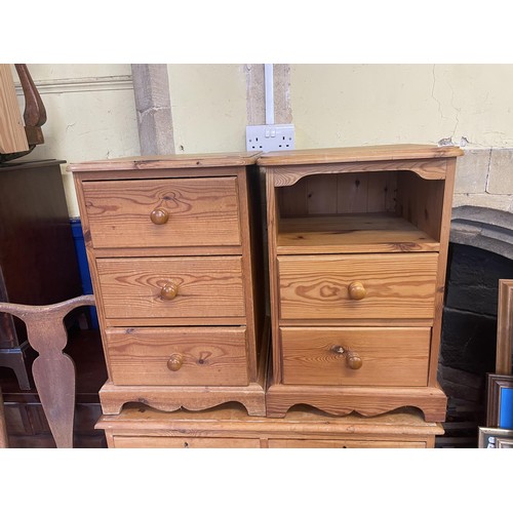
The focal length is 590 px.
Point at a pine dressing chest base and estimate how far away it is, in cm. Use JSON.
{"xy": [265, 429], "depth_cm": 137.6}
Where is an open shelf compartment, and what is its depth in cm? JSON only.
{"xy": [360, 212], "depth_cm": 165.7}
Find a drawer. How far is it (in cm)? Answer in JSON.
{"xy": [169, 207], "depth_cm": 128.4}
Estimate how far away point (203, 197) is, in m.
1.273
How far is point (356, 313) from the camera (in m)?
1.319
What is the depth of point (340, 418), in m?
1.387
